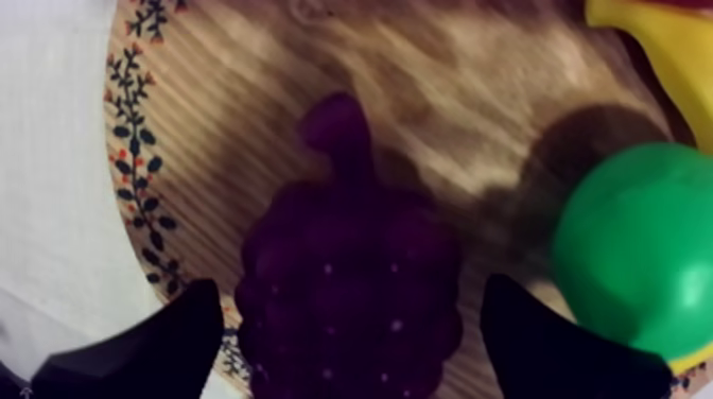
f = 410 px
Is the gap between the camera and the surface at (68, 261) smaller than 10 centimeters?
no
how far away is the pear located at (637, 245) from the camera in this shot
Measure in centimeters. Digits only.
7.9
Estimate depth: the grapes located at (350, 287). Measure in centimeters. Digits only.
9.1
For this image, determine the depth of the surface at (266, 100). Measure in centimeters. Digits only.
12.4
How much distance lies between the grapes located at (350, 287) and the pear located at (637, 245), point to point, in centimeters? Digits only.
6.7
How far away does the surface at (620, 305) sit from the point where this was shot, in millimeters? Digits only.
83
